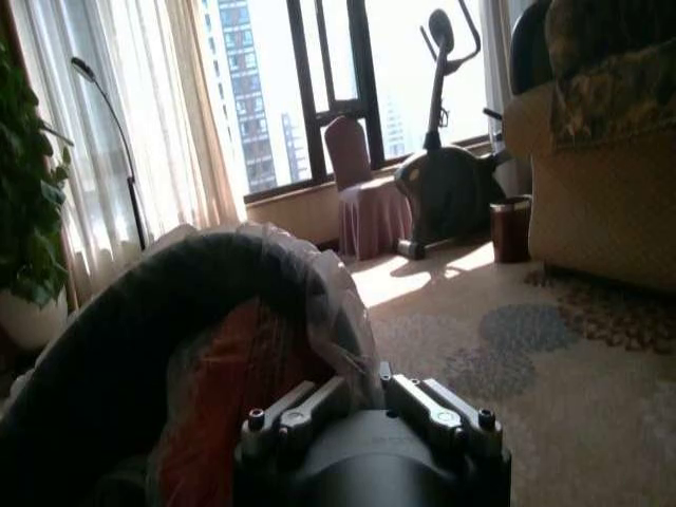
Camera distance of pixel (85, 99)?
Approx. 254 cm
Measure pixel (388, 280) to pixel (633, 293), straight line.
Approx. 118 cm
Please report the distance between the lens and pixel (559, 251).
Approx. 156 cm
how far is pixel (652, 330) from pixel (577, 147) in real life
Approx. 53 cm
